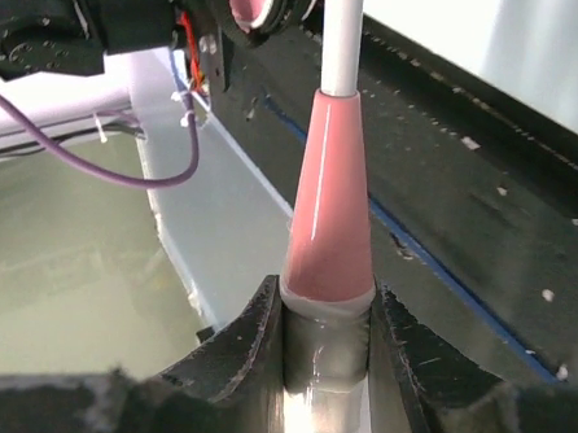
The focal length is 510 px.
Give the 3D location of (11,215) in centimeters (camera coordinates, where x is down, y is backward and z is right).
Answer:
(0.0, -87.2, -45.5)

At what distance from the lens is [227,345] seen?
94 millimetres

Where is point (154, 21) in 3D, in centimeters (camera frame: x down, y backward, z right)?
(-14.3, -38.5, -9.8)

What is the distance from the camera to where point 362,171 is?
0.349 feet

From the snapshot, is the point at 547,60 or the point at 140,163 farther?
the point at 140,163

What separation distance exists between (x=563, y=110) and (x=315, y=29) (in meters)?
0.14

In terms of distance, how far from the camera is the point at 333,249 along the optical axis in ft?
0.36

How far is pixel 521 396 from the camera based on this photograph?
36 millimetres

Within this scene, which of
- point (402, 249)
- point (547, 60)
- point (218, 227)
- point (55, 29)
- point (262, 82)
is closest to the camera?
point (547, 60)

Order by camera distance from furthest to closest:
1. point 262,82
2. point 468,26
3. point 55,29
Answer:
point 55,29 → point 262,82 → point 468,26

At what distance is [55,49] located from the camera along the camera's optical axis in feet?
1.15

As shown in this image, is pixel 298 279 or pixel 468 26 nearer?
pixel 298 279

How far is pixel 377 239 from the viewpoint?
9.66 inches

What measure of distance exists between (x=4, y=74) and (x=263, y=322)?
343 mm

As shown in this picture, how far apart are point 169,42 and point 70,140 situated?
417mm

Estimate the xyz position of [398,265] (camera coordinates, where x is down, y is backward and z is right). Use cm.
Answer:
(2.3, -23.7, 5.2)

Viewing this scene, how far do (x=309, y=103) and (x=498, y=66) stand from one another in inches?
5.10

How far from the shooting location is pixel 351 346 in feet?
0.40

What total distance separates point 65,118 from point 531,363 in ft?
2.36

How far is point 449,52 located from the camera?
6.81 inches

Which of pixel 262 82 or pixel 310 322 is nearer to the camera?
pixel 310 322

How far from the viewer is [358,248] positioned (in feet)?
0.37

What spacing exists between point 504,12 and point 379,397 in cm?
11.7
